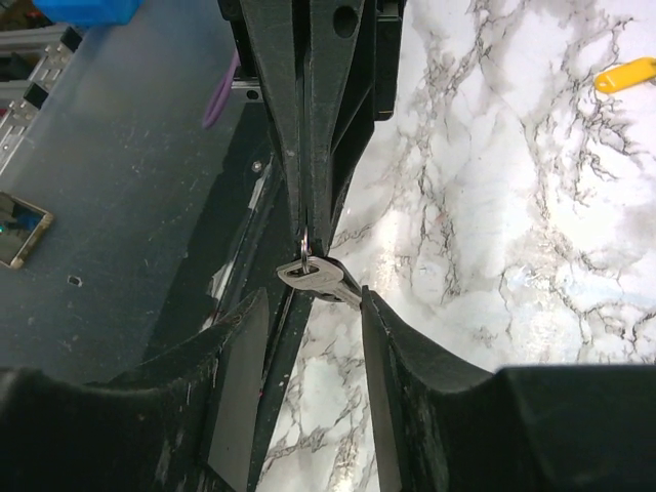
distance from camera to pixel <238, 252>?
A: 39.4 cm B: 64.9 cm C: 107.0 cm
A

need distance pixel <9, 255> to pixel <407, 35>
A: 32.0 cm B: 89.7 cm C: 53.6 cm D: 150.3 cm
C

Give me the direct distance from pixel <181, 93> to pixel <238, 252>.
A: 26.4 cm B: 13.1 cm
A

